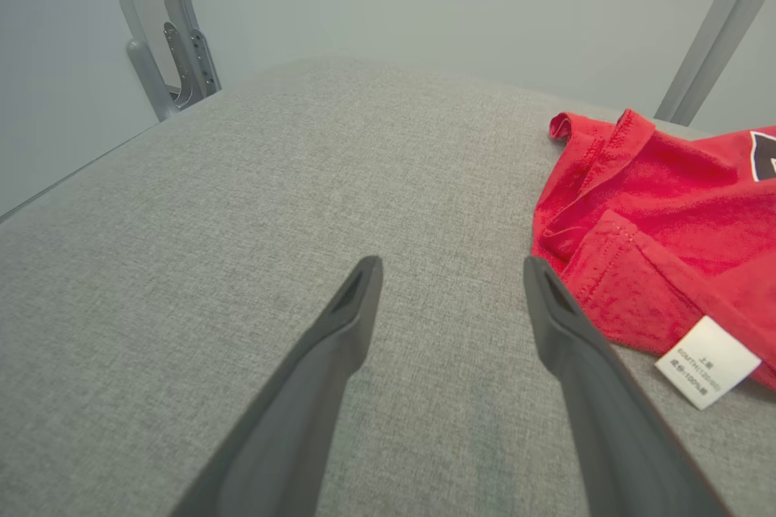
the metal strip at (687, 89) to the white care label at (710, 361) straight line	0.638 meters
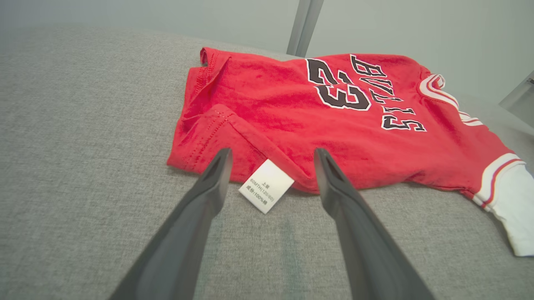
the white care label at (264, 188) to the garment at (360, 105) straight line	0.181 meters
